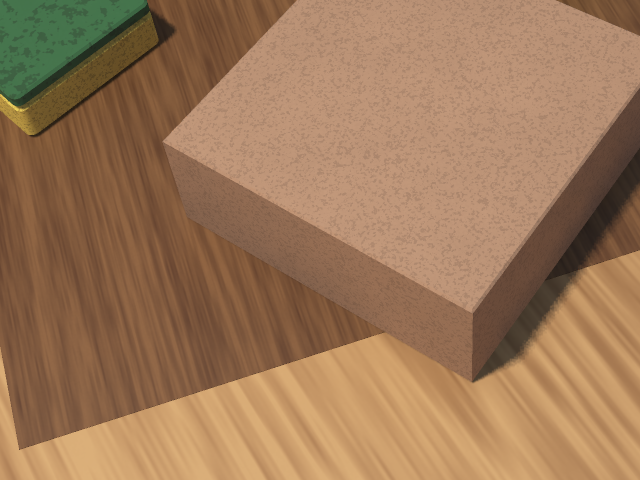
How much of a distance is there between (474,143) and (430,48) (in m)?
0.043

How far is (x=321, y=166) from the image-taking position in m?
0.392

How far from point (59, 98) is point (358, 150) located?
0.135 metres

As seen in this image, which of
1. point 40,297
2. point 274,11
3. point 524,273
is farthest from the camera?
point 274,11

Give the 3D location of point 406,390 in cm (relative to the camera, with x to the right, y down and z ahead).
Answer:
(2.8, 4.9, 39.7)

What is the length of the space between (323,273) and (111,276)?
0.261 feet

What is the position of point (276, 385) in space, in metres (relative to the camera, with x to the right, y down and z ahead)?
(-0.014, 0.048, 0.402)

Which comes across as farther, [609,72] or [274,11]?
[274,11]

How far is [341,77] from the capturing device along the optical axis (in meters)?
0.412

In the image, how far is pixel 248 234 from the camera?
41.9cm

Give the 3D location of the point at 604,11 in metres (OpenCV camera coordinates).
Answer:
(0.111, -0.089, 0.478)

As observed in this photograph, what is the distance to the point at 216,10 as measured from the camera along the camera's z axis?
498 millimetres

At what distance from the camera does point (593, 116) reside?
393 mm

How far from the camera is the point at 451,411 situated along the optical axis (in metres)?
0.391

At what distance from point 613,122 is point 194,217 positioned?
0.149 meters

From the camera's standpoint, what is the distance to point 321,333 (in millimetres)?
411

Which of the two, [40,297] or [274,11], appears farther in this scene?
[274,11]

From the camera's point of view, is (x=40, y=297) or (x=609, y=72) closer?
(x=609, y=72)

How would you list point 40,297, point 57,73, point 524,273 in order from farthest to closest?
point 57,73
point 40,297
point 524,273

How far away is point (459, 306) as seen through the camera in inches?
14.19

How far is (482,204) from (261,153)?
0.241 feet

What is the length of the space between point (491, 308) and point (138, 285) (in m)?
0.128

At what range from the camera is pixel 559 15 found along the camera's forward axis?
1.372 ft
